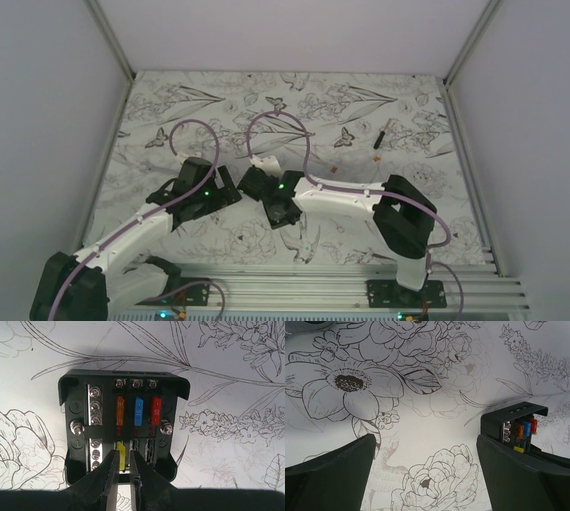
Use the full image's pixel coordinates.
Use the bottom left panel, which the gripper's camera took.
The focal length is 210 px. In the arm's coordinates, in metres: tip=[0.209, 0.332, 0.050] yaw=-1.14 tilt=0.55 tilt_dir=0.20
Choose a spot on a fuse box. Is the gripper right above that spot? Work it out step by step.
Fuse box: pixel (122, 428)
Spot straight below the gripper: (117, 446)
Error right in the picture ≈ 0.004 m
Error up in the picture ≈ 0.015 m
Picture right, in the arm's axes = (cos(yaw), sin(yaw)) = (cos(-1.14), sin(-1.14)) = (0.418, -0.909)
Picture up, in the arm's axes = (-sin(yaw), cos(yaw)) = (0.909, 0.418)
Move = error right * picture right + error up * picture up = 0.004 * (0.418, -0.909) + 0.015 * (0.909, 0.418) = (0.015, 0.003) m
Target = tip + move = (0.209, 0.332) + (0.015, 0.003) = (0.224, 0.335) m
Length of the move = sqrt(0.015^2 + 0.003^2) = 0.015 m
Lined up (within 0.02 m)? 0.015 < 0.02, so yes
